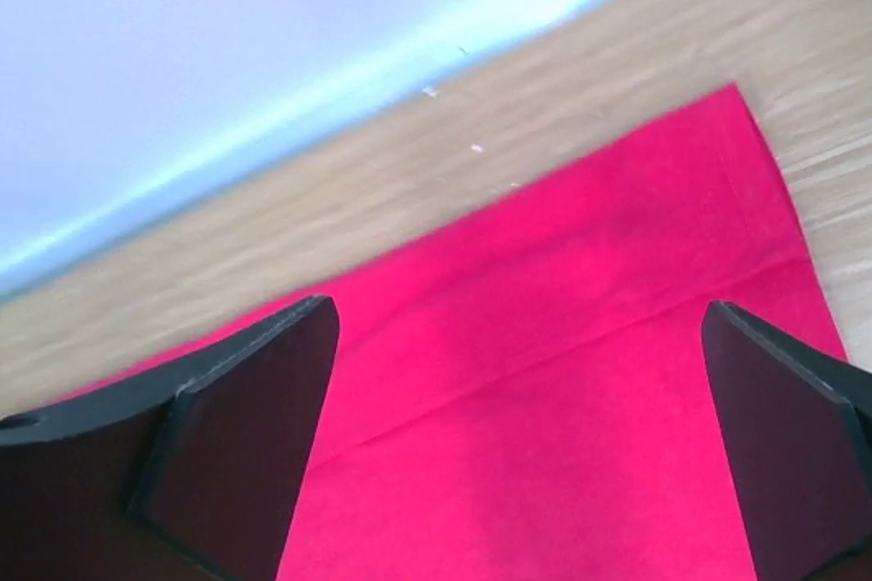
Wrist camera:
In the direction the gripper is pointing, how far off is the red cloth located at column 518, row 466?

Looks like 0.060 metres.

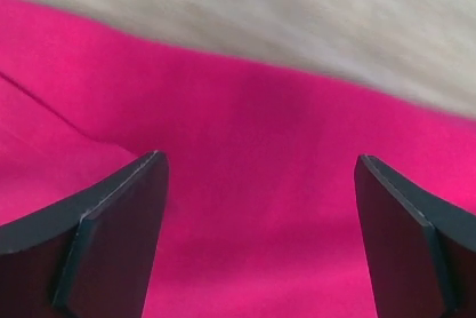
In the direction the gripper is pointing, how far off is the red cloth located at column 27, row 98?

Looks like 0.030 metres.

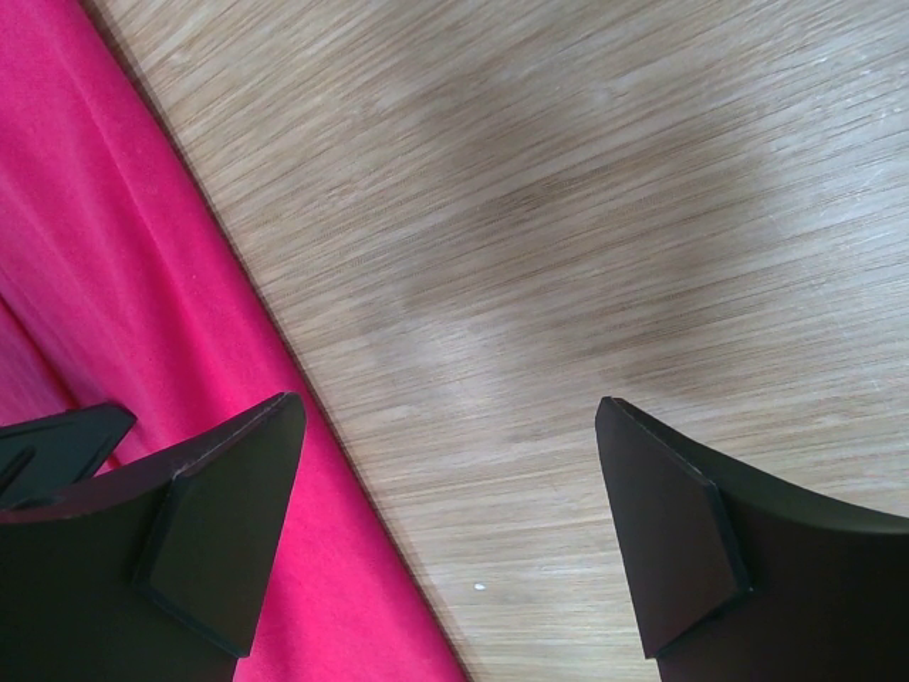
In the direction the gripper is pointing, how far off is the red cloth located at column 131, row 306?

Looks like 0.059 metres.

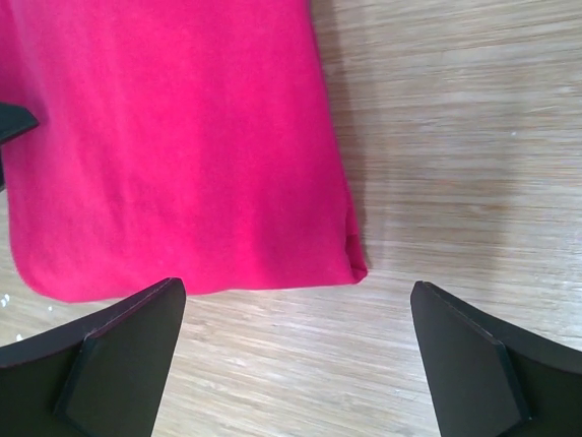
In the direction the gripper is pointing, how far off is the red cloth located at column 182, row 154?

Looks like 0.092 metres.

